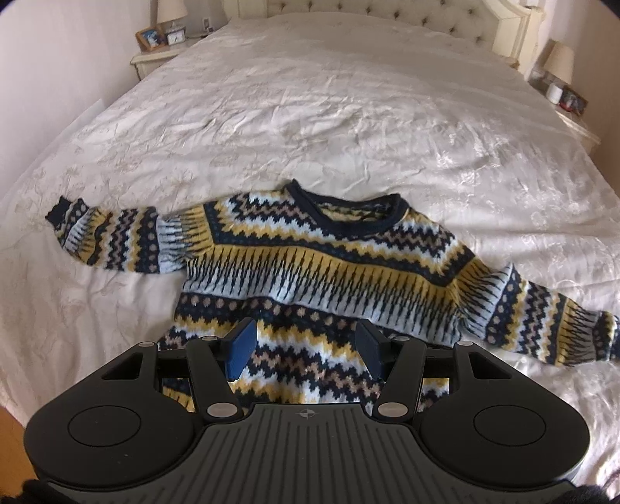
Do you see a white bedspread anywhere?
yes
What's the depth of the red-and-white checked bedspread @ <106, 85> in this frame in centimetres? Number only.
not in frame
Is the spot at pixel <203, 24> nearer to the camera than the spot at pixel <123, 176>, or the other way round?
spot at pixel <123, 176>
